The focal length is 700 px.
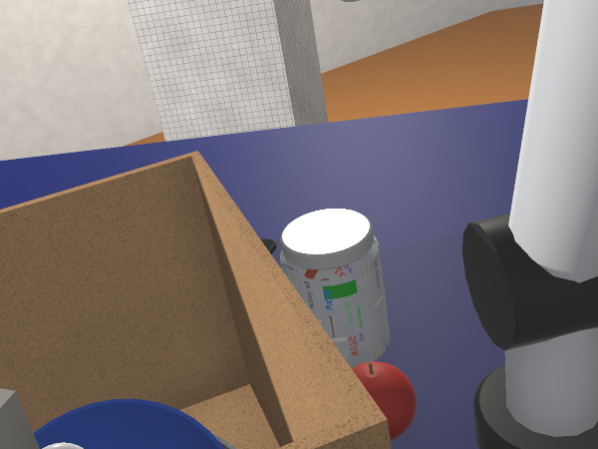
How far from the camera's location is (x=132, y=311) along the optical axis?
535mm

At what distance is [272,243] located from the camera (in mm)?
799

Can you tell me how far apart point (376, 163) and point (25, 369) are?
1.864ft

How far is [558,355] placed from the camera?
0.44m

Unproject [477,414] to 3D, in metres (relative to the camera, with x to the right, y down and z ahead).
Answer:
(0.125, 0.133, 0.502)

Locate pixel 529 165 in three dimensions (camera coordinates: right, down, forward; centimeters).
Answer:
(11.9, -3.1, 36.8)

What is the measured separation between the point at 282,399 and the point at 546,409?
0.562 feet

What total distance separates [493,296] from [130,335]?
10.90 inches

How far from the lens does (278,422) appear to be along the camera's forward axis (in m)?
0.50

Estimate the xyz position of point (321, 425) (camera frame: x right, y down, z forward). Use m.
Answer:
(0.011, 0.098, 0.345)

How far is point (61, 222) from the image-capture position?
486 millimetres

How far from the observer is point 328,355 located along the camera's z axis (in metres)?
0.29

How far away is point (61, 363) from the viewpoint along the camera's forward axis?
0.53m

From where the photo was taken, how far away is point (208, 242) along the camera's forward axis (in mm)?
534

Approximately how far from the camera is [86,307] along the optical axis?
0.52 meters
